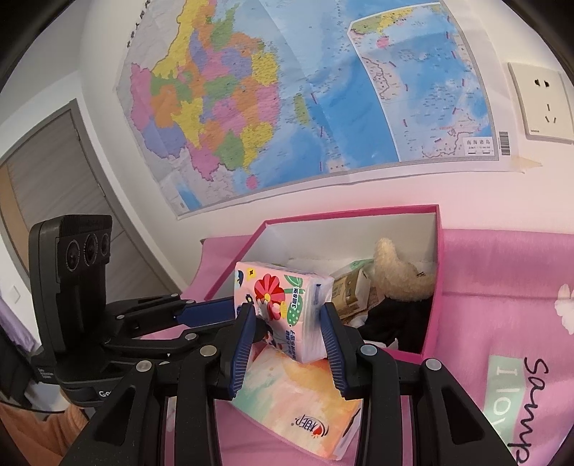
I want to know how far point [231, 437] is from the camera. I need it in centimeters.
approx. 18.9 centimeters
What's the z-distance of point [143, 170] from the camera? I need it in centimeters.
approx. 70.0 centimeters
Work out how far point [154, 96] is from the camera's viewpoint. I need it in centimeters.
approx. 38.8 centimeters
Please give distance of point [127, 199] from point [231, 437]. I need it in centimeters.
approx. 148.0 centimeters
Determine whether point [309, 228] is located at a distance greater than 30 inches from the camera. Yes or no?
no
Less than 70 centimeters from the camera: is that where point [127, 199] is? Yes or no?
no
